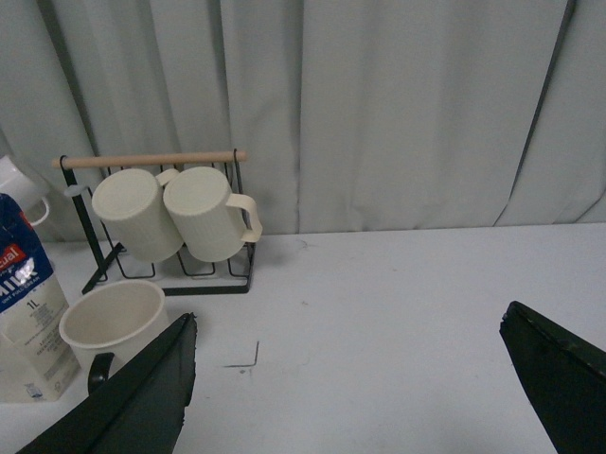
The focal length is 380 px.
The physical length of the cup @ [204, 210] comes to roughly 11.7 cm.
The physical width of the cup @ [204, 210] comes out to 8.2 cm.
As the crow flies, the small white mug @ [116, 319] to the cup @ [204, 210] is 15.5 cm.
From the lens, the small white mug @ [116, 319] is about 41.2 cm away.
